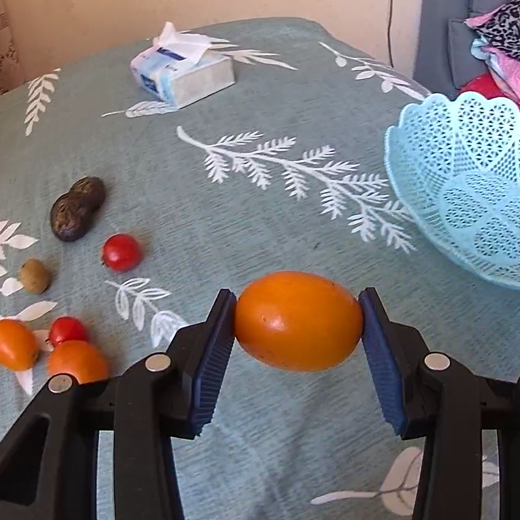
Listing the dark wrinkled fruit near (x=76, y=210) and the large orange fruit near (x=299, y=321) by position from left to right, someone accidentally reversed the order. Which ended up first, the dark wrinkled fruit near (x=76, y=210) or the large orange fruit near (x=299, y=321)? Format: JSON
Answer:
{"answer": "the large orange fruit"}
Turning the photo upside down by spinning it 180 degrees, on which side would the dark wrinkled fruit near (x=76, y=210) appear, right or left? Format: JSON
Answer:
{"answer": "right"}
